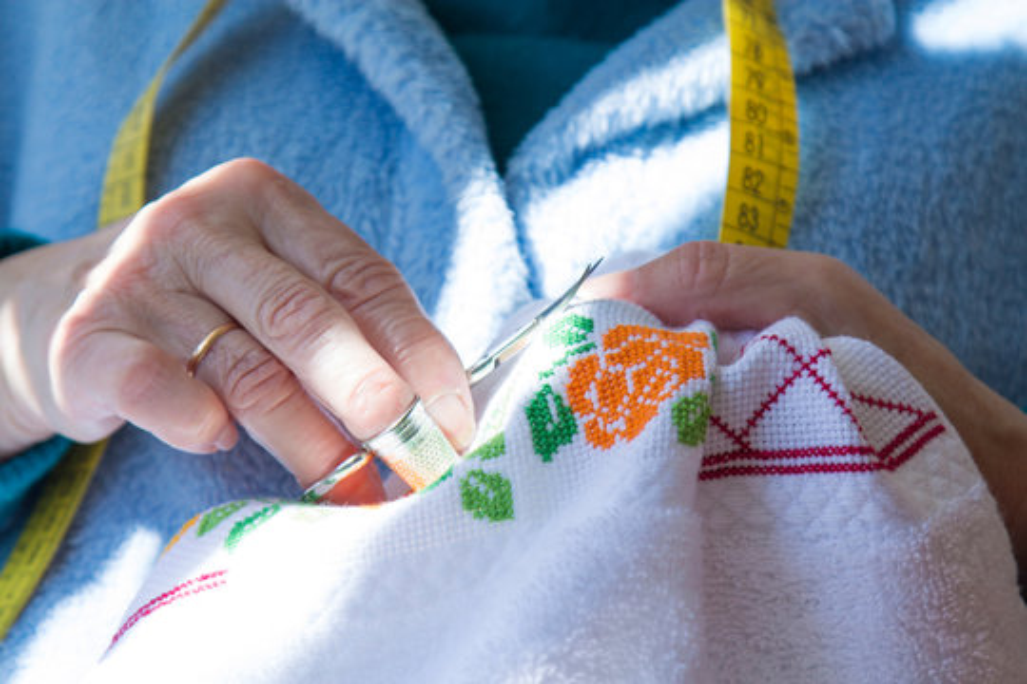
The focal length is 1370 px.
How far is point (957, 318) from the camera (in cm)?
43.3
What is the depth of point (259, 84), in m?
0.462
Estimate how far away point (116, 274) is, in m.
0.375
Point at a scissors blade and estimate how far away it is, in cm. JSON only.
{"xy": [525, 331], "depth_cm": 34.7}
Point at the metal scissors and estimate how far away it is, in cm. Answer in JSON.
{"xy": [421, 430], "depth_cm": 33.7}
